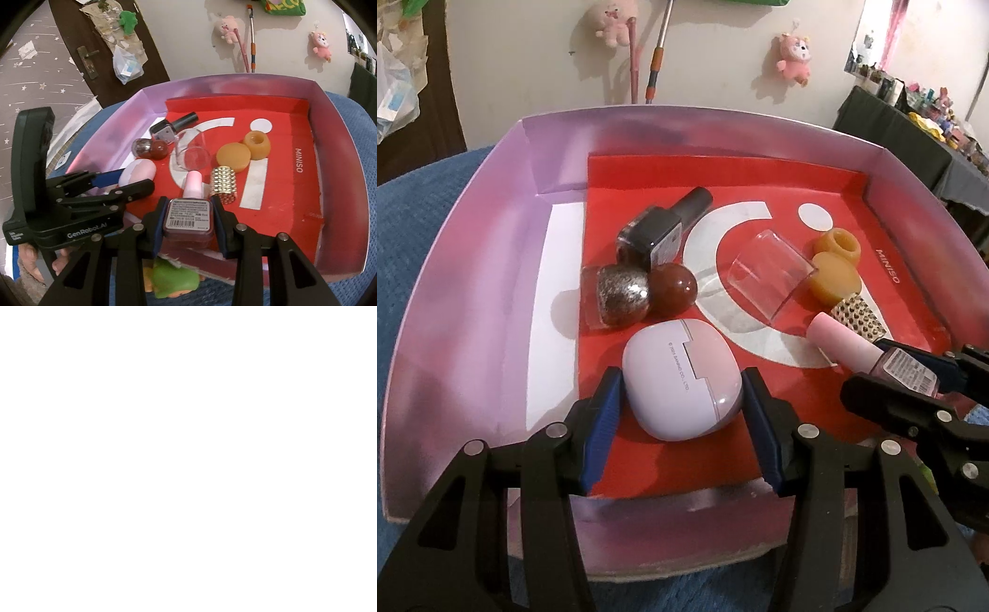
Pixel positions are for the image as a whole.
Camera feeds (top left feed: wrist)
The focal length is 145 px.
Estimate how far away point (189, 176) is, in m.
0.147
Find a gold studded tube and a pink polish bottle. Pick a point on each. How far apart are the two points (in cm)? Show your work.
Gold studded tube: at (223, 186), depth ≈ 12.7 cm
Pink polish bottle: at (188, 216), depth ≈ 9.6 cm
Difference in the image plane ≈ 3.5 cm
Depth difference = 12.7 − 9.6 = 3.1 cm
Distance = √(difference in the image plane² + depth difference²) = √(3.5² + 3.1²) = 4.7 cm
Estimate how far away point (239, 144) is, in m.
0.159
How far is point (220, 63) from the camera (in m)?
1.018
